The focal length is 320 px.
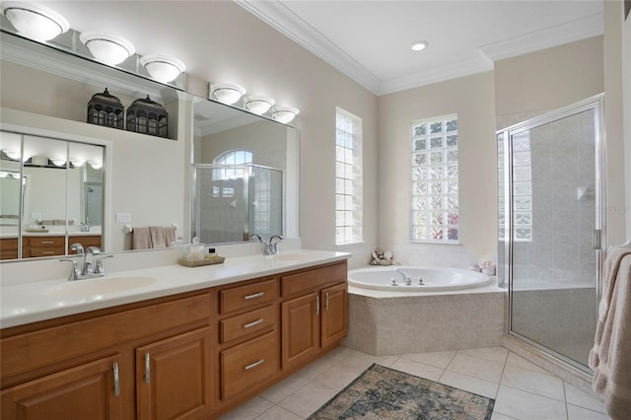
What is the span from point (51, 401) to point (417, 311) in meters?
2.41

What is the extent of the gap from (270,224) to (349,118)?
1.89m

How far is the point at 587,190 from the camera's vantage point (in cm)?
231

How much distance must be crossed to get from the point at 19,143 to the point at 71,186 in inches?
10.5

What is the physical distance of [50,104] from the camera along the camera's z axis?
153 cm

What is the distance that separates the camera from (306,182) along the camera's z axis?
3.07 metres

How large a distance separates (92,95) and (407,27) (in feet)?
8.62

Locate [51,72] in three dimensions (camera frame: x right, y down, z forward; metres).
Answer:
(-1.26, -0.66, 1.54)

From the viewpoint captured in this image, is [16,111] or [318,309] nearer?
[16,111]

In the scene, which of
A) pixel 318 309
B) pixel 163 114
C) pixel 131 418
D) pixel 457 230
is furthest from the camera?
pixel 457 230

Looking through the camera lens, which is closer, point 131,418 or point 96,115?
point 131,418

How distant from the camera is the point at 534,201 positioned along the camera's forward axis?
281 cm

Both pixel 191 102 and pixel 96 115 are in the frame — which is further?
pixel 191 102

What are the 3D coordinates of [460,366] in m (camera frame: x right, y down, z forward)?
(1.12, 1.21, 2.49)

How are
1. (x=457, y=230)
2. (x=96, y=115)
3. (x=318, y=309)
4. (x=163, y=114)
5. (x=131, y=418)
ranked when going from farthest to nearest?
(x=457, y=230), (x=318, y=309), (x=163, y=114), (x=96, y=115), (x=131, y=418)

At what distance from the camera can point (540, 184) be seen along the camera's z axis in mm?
2760

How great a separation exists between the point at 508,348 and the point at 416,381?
3.68 feet

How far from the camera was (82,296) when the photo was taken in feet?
4.42

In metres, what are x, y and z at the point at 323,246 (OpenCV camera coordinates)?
(0.08, 0.37, 3.27)

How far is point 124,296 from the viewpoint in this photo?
4.12ft

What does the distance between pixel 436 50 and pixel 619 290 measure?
2976 millimetres

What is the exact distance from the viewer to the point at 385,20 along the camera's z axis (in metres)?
2.86

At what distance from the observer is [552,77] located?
3096 mm
